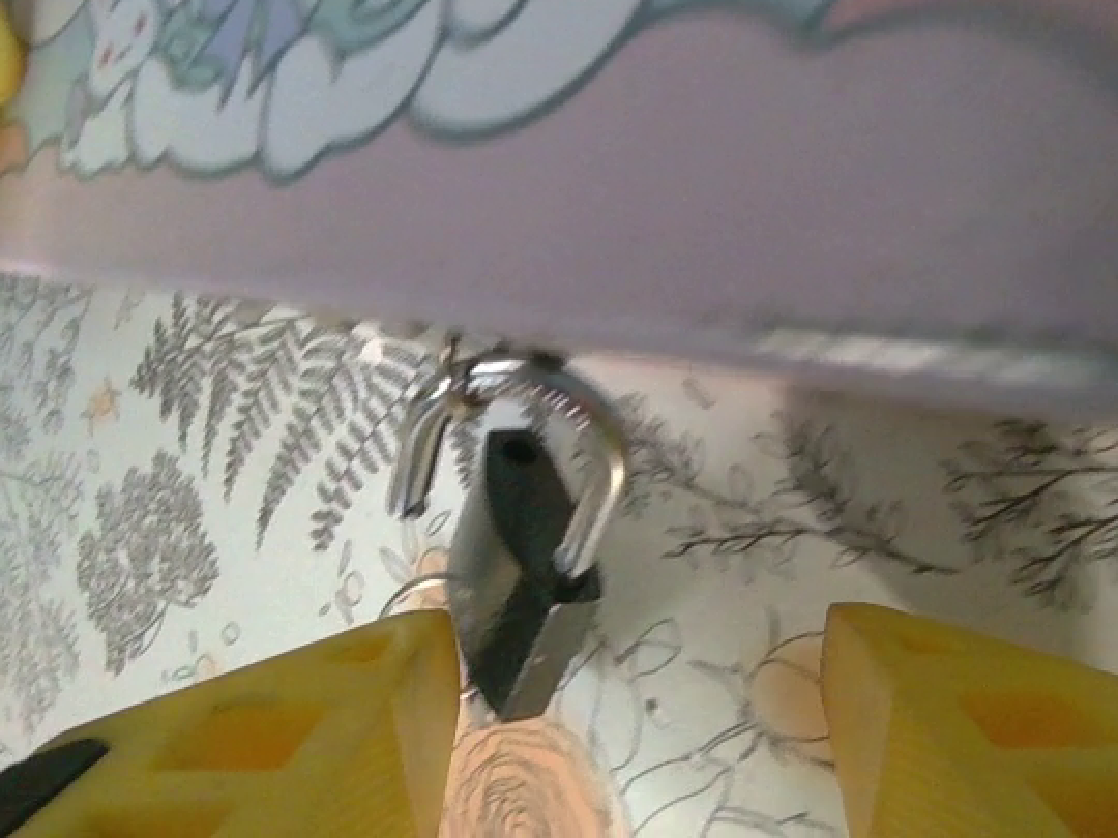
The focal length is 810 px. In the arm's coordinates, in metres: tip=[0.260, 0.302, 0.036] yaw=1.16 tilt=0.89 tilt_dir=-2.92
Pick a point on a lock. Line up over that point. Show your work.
Lock: at (526, 580)
Where the gripper would land: (737, 629)
Error right in the picture ≈ -0.011 m
Error up in the picture ≈ 0.008 m
Picture right, in the arm's axes = (cos(yaw), sin(yaw)) = (cos(1.16), sin(1.16)) = (0.399, 0.917)
Picture up, in the arm's axes = (-sin(yaw), cos(yaw)) = (-0.917, 0.399)
Move = error right * picture right + error up * picture up = -0.011 * (0.399, 0.917) + 0.008 * (-0.917, 0.399) = (-0.012, -0.007) m
New position = tip + move = (0.260, 0.302) + (-0.012, -0.007) = (0.248, 0.295) m
Distance to move = sqrt((-0.012)^2 + (-0.007)^2) = 0.014 m
Lined up before the move (within 0.02 m)? 0.014 < 0.02, so yes
